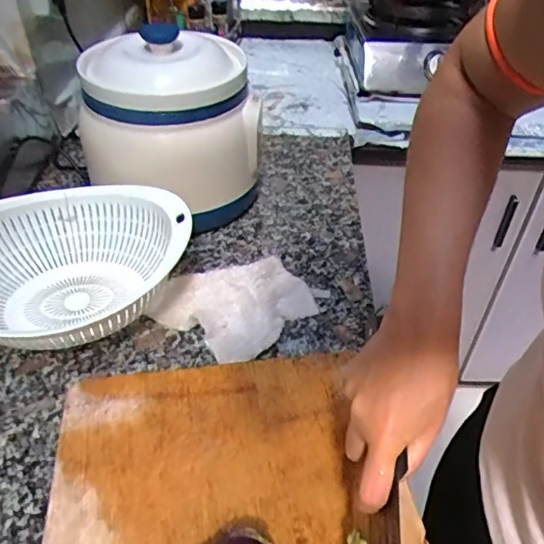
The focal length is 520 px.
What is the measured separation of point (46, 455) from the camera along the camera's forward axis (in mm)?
477

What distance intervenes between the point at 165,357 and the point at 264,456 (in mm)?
168

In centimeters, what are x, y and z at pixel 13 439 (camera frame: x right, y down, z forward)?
(-24.0, 15.6, 48.6)

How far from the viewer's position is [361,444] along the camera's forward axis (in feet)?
1.129

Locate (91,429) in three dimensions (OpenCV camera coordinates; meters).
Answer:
(-0.164, 0.143, 0.474)

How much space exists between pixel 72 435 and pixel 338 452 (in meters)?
0.238

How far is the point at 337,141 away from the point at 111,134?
1.422 feet

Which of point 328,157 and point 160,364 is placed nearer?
point 160,364

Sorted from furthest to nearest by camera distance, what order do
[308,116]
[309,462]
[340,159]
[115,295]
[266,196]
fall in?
[308,116], [340,159], [266,196], [115,295], [309,462]

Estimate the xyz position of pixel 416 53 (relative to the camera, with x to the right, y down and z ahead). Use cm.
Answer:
(29.7, -45.1, 107.7)

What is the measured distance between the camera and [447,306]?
0.343 metres

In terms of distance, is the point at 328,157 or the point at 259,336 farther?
the point at 328,157

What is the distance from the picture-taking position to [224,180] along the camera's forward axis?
2.301 feet

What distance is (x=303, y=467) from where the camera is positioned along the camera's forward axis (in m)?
0.451

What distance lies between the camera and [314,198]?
794mm

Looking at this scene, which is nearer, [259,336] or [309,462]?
[309,462]

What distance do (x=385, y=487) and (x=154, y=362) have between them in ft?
1.026

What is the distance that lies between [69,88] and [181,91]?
0.411m

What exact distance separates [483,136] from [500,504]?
0.259 meters

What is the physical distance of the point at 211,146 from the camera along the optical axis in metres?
0.660

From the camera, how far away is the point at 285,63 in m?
1.334

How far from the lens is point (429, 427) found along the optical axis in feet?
1.082

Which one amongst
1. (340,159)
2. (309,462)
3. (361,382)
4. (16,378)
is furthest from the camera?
(340,159)
